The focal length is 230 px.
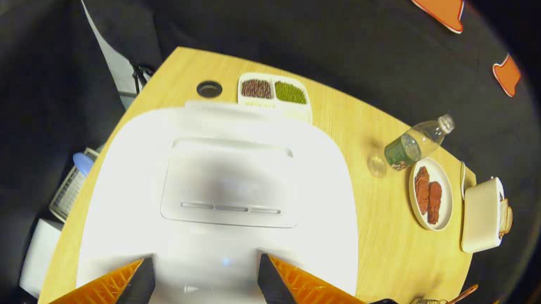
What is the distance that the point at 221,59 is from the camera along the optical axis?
56.4 centimetres

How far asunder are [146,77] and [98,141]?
0.462m

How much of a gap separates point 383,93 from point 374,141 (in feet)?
0.500

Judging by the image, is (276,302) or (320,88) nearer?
(276,302)

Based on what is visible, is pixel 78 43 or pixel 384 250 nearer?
pixel 384 250

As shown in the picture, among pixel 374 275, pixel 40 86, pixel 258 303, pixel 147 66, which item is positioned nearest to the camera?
pixel 258 303

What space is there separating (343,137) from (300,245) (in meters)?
0.367

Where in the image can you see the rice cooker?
[215,214]

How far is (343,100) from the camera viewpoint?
55.7 cm

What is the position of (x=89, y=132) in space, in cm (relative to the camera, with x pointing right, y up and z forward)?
(-83.8, 13.3, 82.4)

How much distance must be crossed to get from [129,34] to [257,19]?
52.9cm

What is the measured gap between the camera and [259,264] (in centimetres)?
15.6

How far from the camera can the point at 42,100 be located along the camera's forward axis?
0.441 m

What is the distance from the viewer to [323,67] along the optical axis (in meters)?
0.547

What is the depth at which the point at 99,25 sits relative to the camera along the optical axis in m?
0.530

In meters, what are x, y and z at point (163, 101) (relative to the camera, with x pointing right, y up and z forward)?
(-0.231, 0.135, 0.457)

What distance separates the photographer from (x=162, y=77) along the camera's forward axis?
496mm

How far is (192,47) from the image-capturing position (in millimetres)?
647
